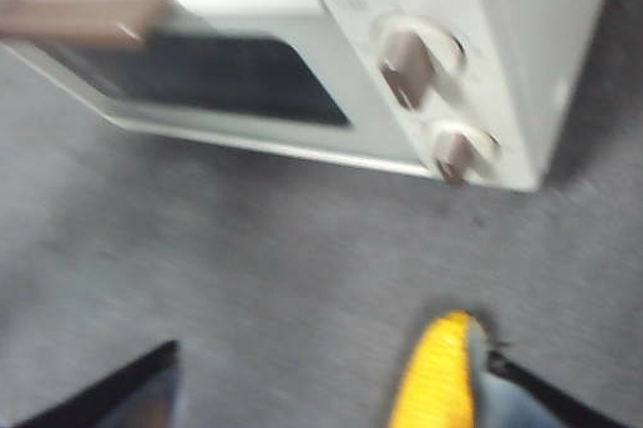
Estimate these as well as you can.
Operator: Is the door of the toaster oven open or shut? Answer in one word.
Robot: Shut
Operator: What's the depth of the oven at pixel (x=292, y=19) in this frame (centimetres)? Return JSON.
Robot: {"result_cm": 24}
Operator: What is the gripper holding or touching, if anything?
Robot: A yellow, rounded-tip object seems to be touching the right finger, but the gripper isn't clearly holding it.
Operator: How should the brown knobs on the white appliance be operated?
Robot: Grip and twist gently
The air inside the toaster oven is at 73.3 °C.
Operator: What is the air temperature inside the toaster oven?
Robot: 73.3 °C
